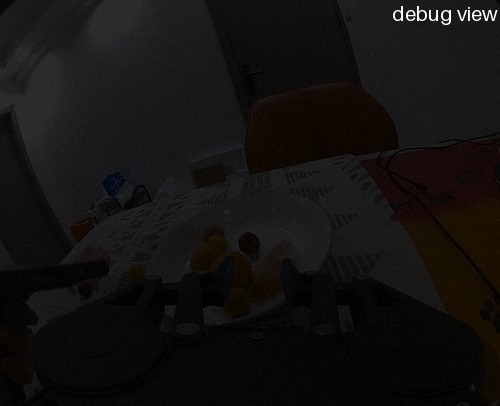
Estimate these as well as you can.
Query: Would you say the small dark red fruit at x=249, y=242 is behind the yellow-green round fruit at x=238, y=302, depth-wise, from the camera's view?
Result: yes
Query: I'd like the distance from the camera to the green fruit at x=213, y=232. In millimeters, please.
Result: 293
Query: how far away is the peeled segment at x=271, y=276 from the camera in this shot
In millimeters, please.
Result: 201
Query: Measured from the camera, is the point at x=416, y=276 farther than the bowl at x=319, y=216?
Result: no
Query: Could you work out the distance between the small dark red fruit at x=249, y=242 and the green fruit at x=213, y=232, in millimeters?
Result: 59
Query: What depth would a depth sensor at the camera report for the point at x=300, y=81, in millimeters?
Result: 1433
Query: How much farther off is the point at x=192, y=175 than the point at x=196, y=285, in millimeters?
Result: 1683
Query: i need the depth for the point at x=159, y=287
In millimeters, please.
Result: 80
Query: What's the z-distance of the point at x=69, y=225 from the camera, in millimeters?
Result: 2151
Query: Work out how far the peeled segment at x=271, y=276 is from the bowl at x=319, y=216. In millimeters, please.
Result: 84
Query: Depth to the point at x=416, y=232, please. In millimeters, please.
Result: 219
